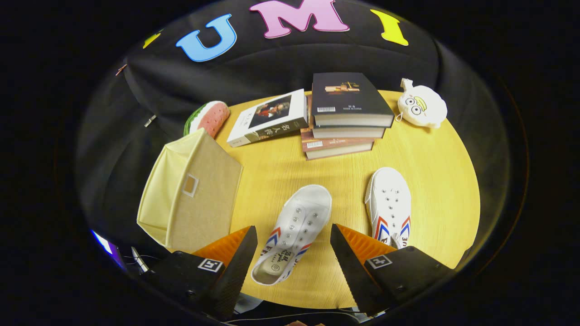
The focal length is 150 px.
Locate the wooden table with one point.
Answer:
[435,181]

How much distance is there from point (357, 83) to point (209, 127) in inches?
20.85

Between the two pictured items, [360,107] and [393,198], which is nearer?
[393,198]

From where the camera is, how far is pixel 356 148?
1.077ft

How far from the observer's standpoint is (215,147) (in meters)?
0.300

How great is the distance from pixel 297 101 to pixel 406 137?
0.335 m

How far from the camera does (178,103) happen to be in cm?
63.8

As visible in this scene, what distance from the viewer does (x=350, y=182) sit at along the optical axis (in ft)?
0.990

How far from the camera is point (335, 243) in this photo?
4.92 inches

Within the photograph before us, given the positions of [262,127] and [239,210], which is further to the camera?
[262,127]

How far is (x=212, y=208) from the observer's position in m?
0.275

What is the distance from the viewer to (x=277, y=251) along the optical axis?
0.223 metres

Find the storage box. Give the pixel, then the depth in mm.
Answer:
[192, 192], 229 mm

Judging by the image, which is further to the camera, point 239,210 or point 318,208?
point 239,210

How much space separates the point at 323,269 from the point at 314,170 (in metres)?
0.252

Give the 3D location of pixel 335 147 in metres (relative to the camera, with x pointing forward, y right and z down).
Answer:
(0.330, 0.094, -0.056)

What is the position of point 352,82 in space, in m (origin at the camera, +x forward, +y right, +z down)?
(0.325, 0.163, -0.279)

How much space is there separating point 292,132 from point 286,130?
0.168 ft

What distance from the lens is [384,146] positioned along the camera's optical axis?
32.5 centimetres
